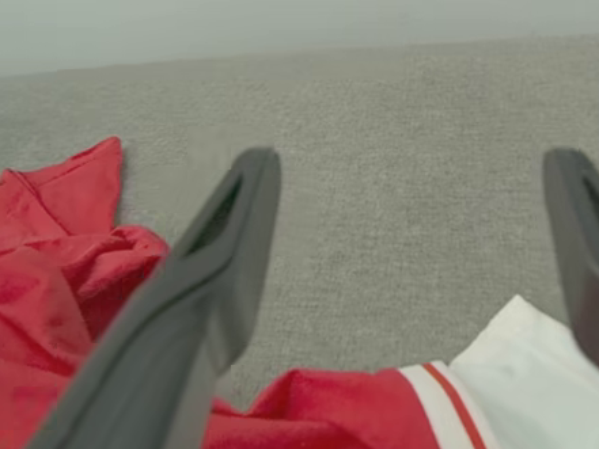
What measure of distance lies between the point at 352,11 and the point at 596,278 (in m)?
0.608

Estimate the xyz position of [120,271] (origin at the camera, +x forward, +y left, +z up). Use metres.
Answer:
(0.299, 0.074, -0.019)

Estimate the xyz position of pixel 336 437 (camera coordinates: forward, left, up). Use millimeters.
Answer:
(229, -13, -69)

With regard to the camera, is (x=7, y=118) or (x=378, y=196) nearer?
(x=378, y=196)

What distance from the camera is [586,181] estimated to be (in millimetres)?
93

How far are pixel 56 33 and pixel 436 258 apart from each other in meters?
0.610

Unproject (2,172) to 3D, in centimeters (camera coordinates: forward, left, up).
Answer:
(44.1, 18.3, 3.4)

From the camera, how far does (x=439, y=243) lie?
0.303 metres

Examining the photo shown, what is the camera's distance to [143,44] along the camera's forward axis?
2.415 feet

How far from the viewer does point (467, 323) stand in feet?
0.881

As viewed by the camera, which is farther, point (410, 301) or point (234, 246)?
point (410, 301)

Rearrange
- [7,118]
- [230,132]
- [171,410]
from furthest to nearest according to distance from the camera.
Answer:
[7,118] > [230,132] > [171,410]

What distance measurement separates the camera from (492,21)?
0.613 meters

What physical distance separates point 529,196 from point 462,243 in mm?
44

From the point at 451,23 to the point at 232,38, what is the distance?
232 mm

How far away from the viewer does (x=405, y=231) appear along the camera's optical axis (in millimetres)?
313

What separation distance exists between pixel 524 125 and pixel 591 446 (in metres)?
0.186

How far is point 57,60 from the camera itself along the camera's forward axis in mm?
783

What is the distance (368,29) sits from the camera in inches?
25.75

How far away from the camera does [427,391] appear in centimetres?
23.1

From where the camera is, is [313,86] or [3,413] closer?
[3,413]

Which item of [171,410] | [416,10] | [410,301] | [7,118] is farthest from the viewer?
[416,10]

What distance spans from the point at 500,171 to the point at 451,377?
0.423 ft
